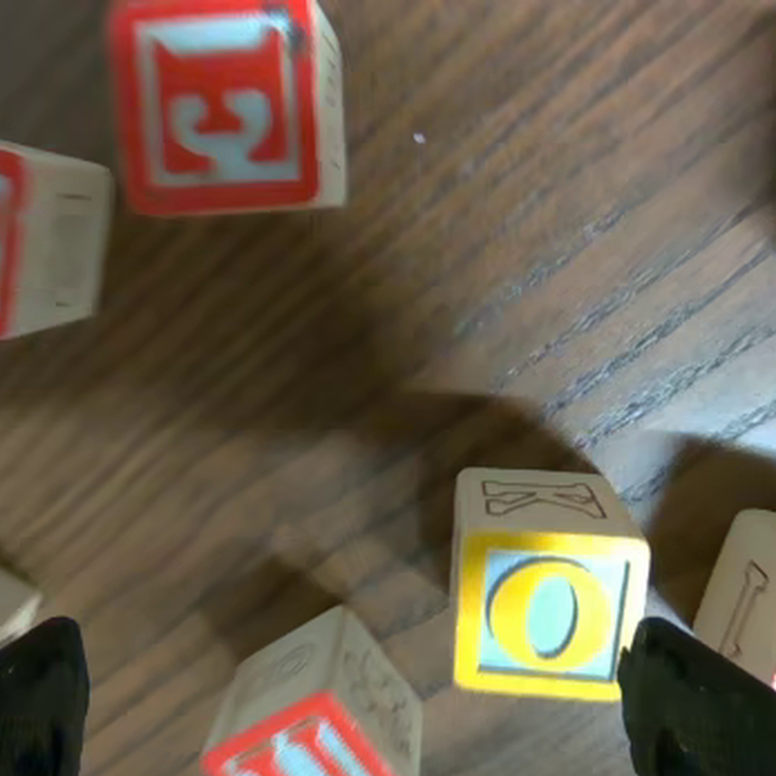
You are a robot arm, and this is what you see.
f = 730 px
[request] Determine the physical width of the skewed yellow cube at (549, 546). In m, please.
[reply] 0.031
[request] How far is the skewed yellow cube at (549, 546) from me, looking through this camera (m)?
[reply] 0.115
